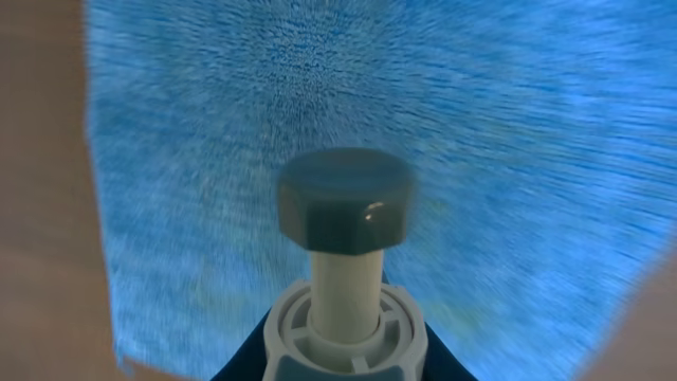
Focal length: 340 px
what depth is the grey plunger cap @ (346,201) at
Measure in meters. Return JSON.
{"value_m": 0.065}
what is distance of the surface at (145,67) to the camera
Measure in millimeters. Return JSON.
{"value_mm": 168}
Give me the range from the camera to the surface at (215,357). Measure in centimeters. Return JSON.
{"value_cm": 23.3}
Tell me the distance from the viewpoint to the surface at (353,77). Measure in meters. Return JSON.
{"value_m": 0.156}
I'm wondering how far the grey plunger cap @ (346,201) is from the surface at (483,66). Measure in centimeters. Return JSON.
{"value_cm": 11.7}
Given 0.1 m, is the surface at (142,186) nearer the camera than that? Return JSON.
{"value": false}
